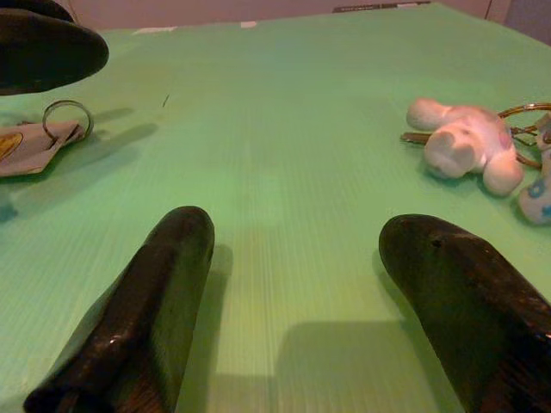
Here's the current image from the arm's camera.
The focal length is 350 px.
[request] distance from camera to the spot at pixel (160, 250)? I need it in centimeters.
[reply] 7.3
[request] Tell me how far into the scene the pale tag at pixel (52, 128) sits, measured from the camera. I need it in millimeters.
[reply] 196
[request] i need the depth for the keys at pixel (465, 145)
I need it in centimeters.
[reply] 13.2
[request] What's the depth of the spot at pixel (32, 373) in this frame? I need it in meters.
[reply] 0.092
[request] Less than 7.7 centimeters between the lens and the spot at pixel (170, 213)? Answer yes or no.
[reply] no
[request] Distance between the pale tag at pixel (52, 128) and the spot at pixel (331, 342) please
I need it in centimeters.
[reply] 19.0
